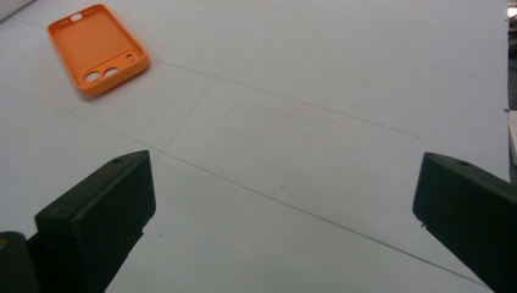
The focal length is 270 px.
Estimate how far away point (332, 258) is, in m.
0.170
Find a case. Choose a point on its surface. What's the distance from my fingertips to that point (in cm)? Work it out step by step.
Where the fingertips would meet: pixel (279, 161), depth ≈ 11.2 cm
Case: pixel (96, 49), depth ≈ 30.2 cm
Ahead = object depth - fingertip depth = 30.2 - 11.2 = 19.0 cm
Right of the fingertips ≈ -19.4 cm
Down from the fingertips ≈ -11.7 cm
Distance = √(ahead² + right² + down²) = √(19.0² + (-19.4)² + (-11.7)²) = 29.6 cm
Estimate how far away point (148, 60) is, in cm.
27.6
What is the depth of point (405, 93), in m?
0.234
